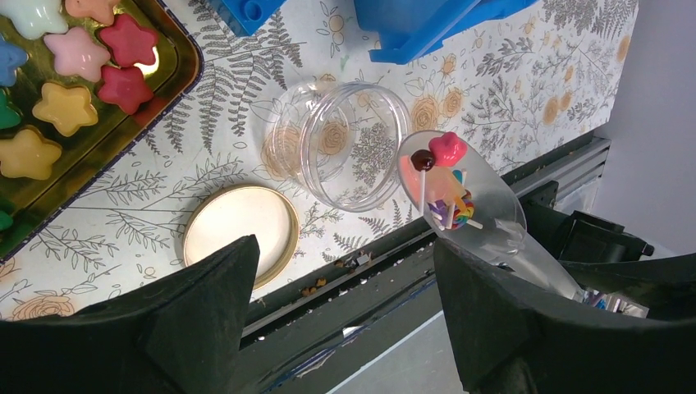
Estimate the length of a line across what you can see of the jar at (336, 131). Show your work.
Real span ≈ 9.5 cm
Endpoints: (324, 202), (346, 83)
Span in pixels = √((346 − 324)² + (202 − 83)²) = 121 px
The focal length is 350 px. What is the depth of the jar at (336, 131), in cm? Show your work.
Depth = focal length × real span / span in pixels = 350 × 9.5 / 121 = 27.5 cm
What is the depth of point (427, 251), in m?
0.415
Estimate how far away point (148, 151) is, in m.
0.205
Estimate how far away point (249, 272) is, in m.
0.135
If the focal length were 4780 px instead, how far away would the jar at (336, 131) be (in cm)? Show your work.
Depth = focal length × real span / span in pixels = 4780 × 9.5 / 121 = 375.3 cm
